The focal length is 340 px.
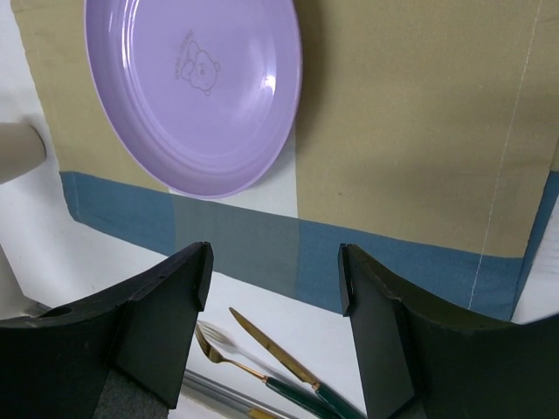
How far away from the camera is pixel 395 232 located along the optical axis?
232mm

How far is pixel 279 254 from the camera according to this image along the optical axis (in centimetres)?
28.6

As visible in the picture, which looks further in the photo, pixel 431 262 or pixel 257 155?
pixel 257 155

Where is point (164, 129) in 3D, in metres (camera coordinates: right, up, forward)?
(-0.108, 0.068, 0.301)

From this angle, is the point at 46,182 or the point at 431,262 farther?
the point at 46,182

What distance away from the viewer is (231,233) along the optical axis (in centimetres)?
30.6

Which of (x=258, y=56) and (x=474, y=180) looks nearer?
(x=474, y=180)

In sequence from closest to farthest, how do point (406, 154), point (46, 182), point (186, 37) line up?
1. point (406, 154)
2. point (186, 37)
3. point (46, 182)

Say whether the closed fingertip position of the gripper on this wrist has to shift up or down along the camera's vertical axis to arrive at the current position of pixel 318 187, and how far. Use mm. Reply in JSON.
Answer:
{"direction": "up", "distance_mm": 33}

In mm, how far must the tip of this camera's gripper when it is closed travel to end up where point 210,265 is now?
31

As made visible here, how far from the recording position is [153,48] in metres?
0.274

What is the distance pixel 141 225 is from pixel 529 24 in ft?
1.174

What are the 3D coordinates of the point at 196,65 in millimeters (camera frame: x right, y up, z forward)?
(-70, 108, 261)

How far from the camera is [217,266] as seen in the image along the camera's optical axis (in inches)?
12.94

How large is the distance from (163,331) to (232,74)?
199 millimetres

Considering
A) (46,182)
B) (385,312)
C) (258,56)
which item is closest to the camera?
(385,312)

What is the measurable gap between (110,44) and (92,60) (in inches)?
0.78

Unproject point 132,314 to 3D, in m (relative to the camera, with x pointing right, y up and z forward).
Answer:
(-0.037, -0.025, 0.081)

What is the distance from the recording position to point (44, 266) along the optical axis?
556 millimetres

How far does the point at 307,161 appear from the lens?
0.806ft

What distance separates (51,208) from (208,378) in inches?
12.35

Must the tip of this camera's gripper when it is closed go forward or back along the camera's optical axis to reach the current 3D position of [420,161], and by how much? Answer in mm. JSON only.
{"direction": "forward", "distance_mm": 59}

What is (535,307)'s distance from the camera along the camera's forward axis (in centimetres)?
20.9

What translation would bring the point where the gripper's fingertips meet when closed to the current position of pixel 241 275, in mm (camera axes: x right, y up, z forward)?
(-36, -44, 166)

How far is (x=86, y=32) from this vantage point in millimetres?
269

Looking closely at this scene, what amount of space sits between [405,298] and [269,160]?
0.537ft

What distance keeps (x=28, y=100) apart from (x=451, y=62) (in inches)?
17.65
